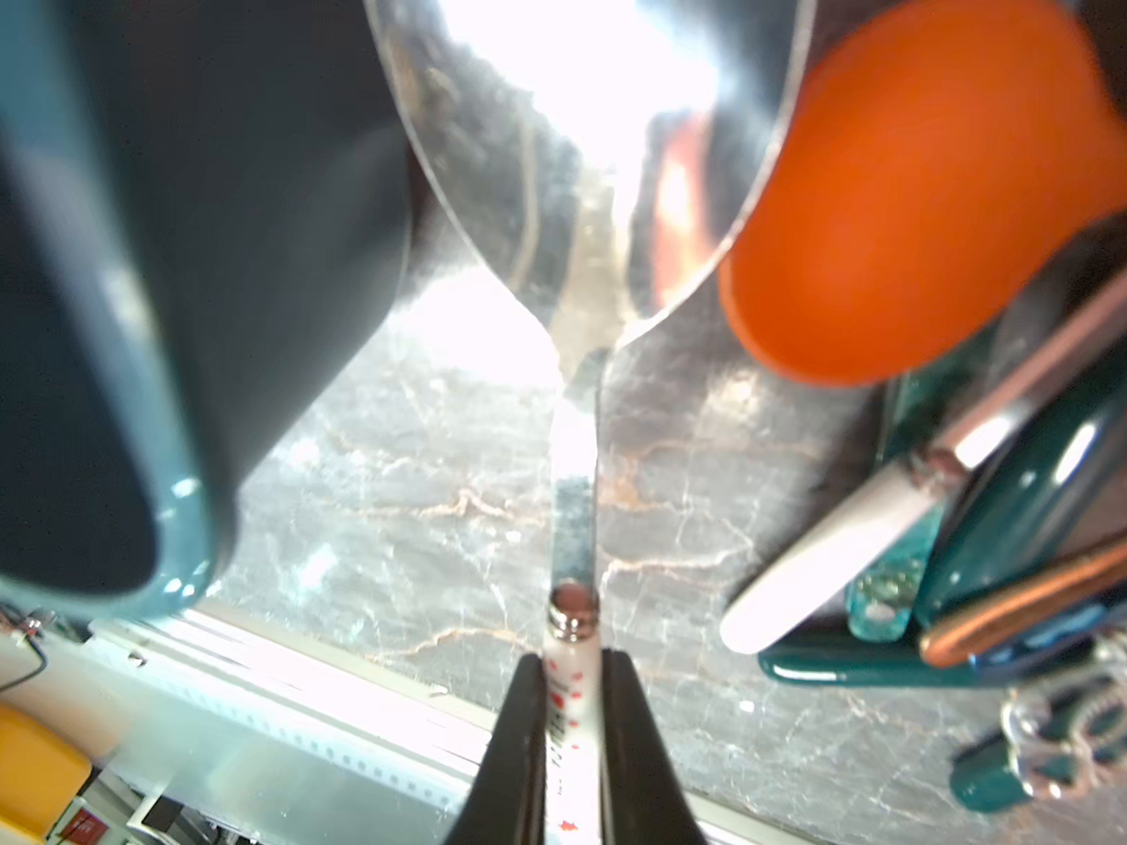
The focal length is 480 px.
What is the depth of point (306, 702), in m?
0.265
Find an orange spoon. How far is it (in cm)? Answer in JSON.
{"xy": [964, 148], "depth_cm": 5.4}
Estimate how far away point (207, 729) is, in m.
0.341
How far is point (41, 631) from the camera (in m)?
0.305
